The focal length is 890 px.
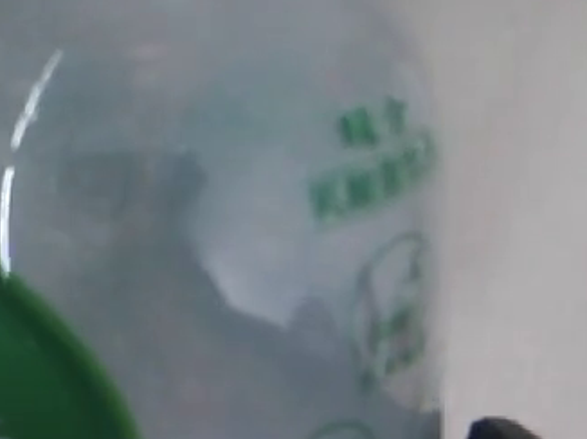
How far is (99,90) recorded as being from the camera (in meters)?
0.068

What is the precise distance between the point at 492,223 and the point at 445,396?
0.031 m

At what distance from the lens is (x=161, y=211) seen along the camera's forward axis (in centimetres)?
6.6

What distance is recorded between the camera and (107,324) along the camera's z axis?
2.68 inches

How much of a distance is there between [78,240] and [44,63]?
0.014 metres

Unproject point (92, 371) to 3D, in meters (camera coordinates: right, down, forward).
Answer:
(-0.016, 0.012, 0.069)

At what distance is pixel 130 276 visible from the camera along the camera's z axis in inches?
2.65

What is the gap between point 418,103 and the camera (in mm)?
136

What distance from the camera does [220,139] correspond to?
0.218 feet

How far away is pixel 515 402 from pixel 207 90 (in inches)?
4.21

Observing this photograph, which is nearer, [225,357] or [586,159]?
[225,357]

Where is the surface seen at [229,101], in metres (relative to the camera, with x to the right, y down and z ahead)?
(-0.005, -0.009, 0.067)

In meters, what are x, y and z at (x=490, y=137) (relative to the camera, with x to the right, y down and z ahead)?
(0.030, -0.013, 0.141)

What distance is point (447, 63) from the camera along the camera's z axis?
5.37 inches

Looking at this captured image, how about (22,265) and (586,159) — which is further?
(586,159)

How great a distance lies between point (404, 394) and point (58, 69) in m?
0.042

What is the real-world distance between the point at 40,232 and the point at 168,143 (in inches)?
0.48

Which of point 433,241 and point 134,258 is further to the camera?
point 433,241

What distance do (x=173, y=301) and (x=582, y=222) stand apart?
0.319 feet

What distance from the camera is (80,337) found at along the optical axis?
0.068 metres

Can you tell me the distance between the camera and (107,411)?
70 millimetres
